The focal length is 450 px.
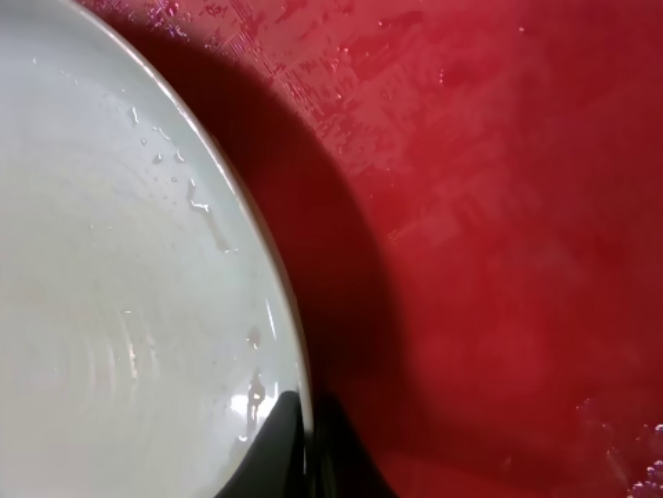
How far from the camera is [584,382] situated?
0.08 metres

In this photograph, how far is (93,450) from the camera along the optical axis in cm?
11.5

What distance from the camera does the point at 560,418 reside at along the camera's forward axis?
0.09 m

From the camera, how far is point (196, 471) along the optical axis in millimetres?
105

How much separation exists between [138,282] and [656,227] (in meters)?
0.10

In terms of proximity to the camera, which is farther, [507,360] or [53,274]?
[53,274]

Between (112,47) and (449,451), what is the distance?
0.355 feet

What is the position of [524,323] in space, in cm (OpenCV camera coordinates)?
(3.5, 1.4, 8.4)

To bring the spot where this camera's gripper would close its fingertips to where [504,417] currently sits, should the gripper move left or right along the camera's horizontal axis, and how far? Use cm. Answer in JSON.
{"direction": "right", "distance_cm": 3.9}

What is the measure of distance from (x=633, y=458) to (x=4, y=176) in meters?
0.15

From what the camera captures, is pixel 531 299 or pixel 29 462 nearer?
pixel 531 299

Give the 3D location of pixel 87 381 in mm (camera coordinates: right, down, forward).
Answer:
(-62, 34, 111)

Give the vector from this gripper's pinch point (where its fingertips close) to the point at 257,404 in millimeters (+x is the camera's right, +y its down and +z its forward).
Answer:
(-11, -1, 1)

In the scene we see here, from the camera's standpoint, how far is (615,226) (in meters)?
0.08

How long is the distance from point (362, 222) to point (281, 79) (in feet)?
0.11

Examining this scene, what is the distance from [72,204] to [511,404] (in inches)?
4.10

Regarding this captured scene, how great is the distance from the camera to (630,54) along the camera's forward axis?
7.2 cm

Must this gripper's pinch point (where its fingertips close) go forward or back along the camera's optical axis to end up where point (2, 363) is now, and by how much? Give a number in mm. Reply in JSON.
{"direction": "forward", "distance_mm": 25}

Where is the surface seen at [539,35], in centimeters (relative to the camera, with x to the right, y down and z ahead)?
(3.4, -3.5, 7.5)

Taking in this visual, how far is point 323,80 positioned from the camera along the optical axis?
86 millimetres

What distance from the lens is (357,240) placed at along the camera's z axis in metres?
0.09

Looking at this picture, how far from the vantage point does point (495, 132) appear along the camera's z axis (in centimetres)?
7.9

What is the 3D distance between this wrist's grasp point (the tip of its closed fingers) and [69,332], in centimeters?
6.4

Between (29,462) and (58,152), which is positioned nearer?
(58,152)
